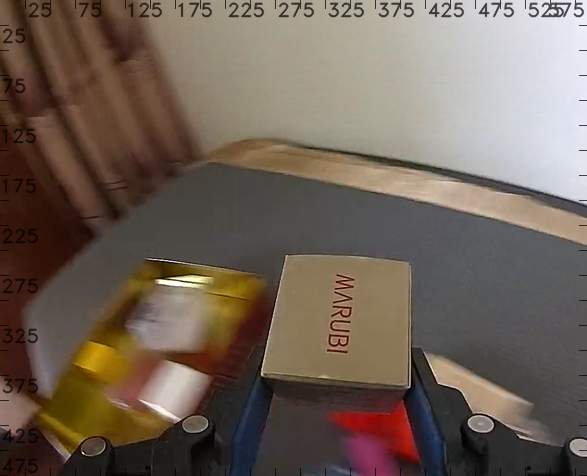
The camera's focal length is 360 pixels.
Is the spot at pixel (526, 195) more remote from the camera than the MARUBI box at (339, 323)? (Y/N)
Y
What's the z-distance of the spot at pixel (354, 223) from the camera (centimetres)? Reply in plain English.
Looking through the camera, the spot at pixel (354, 223) is about 40.1cm away.
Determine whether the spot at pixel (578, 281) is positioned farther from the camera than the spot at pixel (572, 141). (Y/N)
N
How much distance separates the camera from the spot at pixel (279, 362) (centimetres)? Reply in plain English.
Measured from the camera, the spot at pixel (279, 362) is 9.7cm away.
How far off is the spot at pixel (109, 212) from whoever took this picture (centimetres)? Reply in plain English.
The spot at pixel (109, 212) sits 82.2cm from the camera.
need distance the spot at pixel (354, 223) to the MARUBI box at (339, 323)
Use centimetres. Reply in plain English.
The spot at pixel (354, 223) and the MARUBI box at (339, 323) are 30.5cm apart.
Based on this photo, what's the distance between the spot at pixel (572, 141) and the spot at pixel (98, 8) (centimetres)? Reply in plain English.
The spot at pixel (572, 141) and the spot at pixel (98, 8) are 98.5cm apart.
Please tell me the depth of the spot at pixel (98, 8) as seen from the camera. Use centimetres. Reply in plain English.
The spot at pixel (98, 8) sits 63.0cm from the camera.
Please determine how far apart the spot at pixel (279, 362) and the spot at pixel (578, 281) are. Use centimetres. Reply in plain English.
The spot at pixel (578, 281) lies at a distance from the spot at pixel (279, 362) of about 31.5cm.
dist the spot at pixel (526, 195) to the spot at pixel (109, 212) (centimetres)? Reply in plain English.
Measured in 3D, the distance from the spot at pixel (526, 195) to the spot at pixel (109, 212) is 88.5cm.
